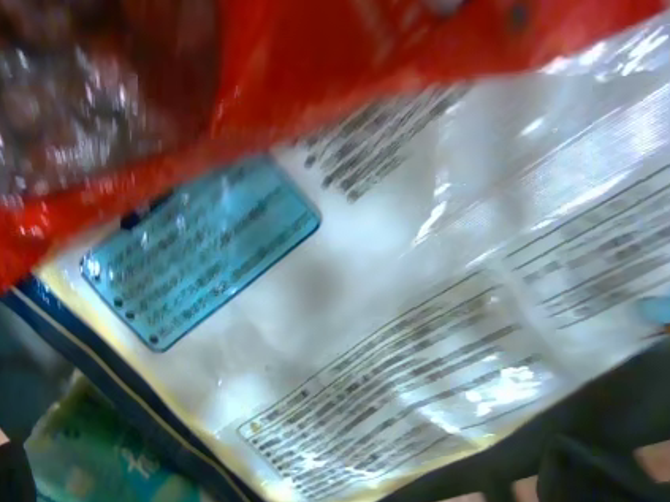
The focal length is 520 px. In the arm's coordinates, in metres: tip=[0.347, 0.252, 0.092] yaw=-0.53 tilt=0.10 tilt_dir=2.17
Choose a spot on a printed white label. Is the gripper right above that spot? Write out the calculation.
Printed white label: pixel (441, 372)
Going straight down, the gripper lands at: (301, 344)
Gap right in the image ~ 0.036 m
Gap up in the image ~ -0.003 m
Image right, in the arm's axes = (cos(yaw), sin(yaw)) = (cos(-0.53), sin(-0.53)) = (0.863, -0.506)
Image up, in the arm's axes = (-sin(yaw), cos(yaw)) = (0.506, 0.863)
Move = gap right * image right + gap up * image up = 0.036 * (0.863, -0.506) + (-0.003) * (0.506, 0.863) = (0.030, -0.021) m
New position = tip + move = (0.347, 0.252) + (0.030, -0.021) = (0.377, 0.231) m
Distance to move = sqrt(0.030**2 + (-0.021)**2) = 0.037 m
Lined up (within 0.02 m)? 0.037 >= 0.02, so no
